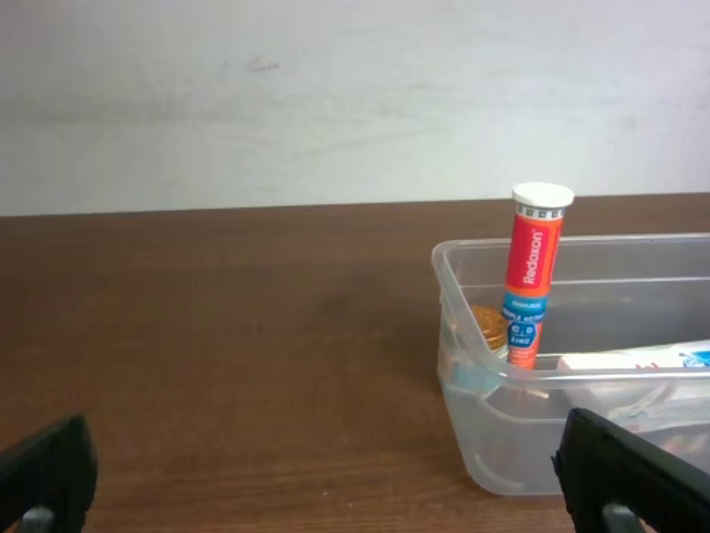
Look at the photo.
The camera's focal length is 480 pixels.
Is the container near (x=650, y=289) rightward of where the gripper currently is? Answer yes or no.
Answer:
Yes.
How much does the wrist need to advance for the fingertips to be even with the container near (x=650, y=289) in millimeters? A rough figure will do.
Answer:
Approximately 216 millimeters.
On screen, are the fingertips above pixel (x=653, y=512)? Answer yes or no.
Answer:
Yes.
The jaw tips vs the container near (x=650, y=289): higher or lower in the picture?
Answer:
Lower.
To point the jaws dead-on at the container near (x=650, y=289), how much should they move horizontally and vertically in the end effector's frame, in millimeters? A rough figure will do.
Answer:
Right by 218 millimeters, down by 85 millimeters.
